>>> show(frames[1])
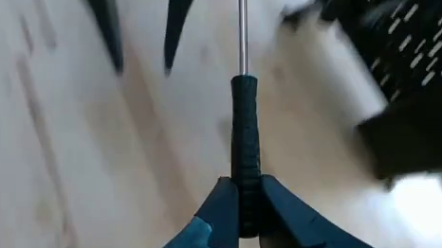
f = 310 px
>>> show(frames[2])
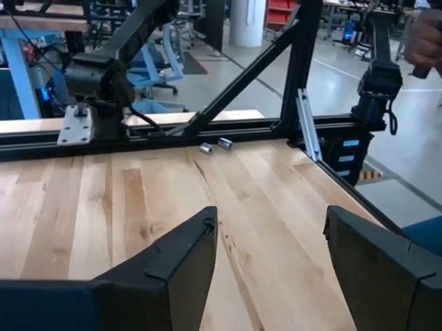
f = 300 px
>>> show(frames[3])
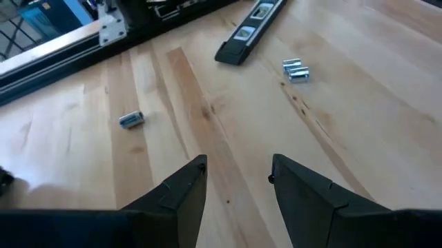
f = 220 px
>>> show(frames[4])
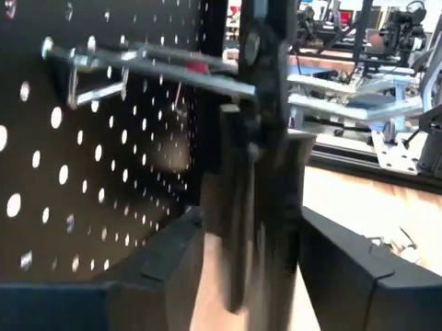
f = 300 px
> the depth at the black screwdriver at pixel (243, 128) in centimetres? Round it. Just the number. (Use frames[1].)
11
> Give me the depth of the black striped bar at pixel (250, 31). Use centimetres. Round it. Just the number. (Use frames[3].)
32
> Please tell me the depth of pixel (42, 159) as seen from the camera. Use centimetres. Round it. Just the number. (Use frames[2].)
52
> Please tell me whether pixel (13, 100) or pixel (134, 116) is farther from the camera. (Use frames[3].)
pixel (13, 100)
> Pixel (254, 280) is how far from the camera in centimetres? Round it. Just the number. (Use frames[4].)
10
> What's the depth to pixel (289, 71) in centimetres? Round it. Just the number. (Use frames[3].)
27
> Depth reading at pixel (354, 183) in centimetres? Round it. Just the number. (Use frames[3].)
19
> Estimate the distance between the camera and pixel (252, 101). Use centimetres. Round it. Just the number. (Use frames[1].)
12
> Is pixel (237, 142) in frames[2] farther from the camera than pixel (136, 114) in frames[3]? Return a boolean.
True
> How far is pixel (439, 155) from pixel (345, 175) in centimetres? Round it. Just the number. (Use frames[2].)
213
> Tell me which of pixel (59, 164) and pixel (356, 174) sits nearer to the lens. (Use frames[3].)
pixel (356, 174)
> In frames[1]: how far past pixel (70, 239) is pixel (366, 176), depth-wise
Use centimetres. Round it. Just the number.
13
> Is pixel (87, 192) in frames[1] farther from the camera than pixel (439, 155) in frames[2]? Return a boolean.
False
